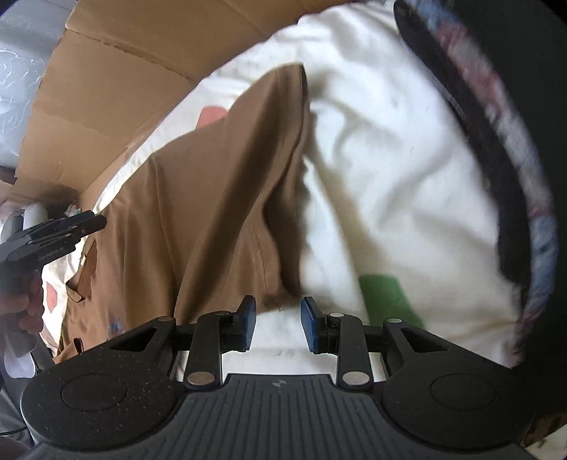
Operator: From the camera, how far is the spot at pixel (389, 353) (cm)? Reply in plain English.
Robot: Around 7.7 cm.
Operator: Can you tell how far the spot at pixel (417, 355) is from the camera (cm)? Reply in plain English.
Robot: 6.2 cm, roughly.
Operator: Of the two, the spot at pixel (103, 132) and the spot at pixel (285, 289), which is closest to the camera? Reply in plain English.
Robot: The closer one is the spot at pixel (285, 289).
